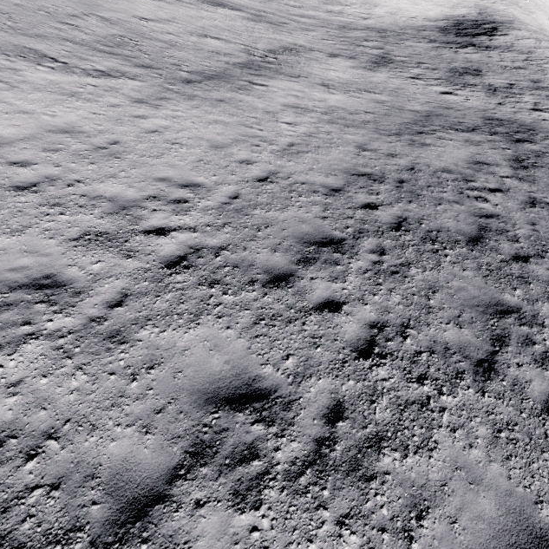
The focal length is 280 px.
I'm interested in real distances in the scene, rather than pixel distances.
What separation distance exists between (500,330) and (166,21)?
23709 mm

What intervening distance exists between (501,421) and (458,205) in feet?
22.0

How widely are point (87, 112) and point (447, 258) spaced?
38.5 ft

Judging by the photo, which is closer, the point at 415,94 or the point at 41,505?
the point at 41,505

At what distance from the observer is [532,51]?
31.4 meters

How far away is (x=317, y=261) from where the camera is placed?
20.8ft

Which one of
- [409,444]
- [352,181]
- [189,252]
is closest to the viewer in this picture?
[409,444]

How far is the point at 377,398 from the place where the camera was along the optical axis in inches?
173

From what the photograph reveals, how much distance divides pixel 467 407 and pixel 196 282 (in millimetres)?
5180

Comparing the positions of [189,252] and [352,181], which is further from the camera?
[352,181]

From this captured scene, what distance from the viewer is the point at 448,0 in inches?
2050

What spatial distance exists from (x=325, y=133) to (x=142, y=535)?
12514mm

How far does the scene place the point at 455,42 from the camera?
3338 cm

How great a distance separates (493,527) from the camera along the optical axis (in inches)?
137

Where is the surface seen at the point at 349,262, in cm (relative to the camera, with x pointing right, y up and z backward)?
(175, 28, -645)

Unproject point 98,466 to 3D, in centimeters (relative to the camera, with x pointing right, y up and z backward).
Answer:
(-216, -235, -341)

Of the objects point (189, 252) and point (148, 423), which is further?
point (189, 252)

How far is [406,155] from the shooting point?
10991mm

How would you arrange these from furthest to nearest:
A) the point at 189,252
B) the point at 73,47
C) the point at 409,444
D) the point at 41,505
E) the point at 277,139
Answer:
the point at 73,47, the point at 277,139, the point at 189,252, the point at 409,444, the point at 41,505

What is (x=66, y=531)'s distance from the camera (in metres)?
3.00

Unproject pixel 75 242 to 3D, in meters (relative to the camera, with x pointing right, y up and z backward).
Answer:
(-4.07, 0.66, -5.67)

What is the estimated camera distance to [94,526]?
10.0ft

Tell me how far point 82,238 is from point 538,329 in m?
9.67
